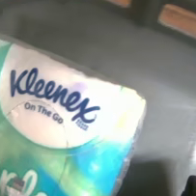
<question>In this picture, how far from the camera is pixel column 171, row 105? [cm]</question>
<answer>11.4 cm or so.</answer>
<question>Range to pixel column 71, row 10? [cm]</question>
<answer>Somewhere near 10.8 cm.</answer>
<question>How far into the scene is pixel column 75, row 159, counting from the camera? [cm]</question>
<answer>8.0 cm or so.</answer>
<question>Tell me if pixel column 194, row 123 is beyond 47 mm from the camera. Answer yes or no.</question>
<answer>Yes</answer>
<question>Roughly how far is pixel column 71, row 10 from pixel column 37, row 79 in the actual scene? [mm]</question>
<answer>I get 37 mm.</answer>
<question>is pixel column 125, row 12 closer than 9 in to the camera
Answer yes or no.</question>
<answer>Yes</answer>
